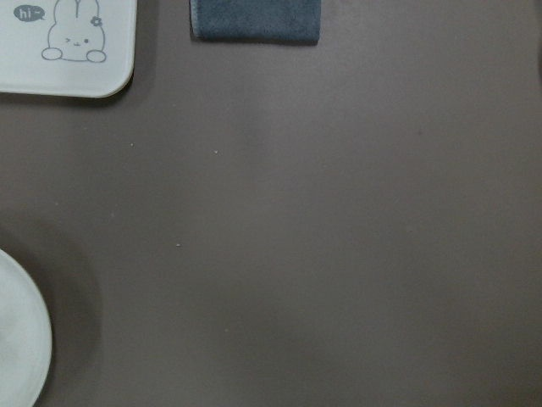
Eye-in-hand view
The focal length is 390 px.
[request] How far off is pixel (178, 220) from pixel (343, 97)? Answer in cm. Round it. Tell me briefly.
[reply] Approximately 20 centimetres.
[request] Pixel (192, 169) is how far from the camera? Answer in cm. Round it. Answer in a sentence.
[reply] The depth is 38 centimetres.
[request] Can you tell how far pixel (343, 97) is from the camera? Answer in cm. Round it. Tell me briefly.
[reply] Close to 38 centimetres.
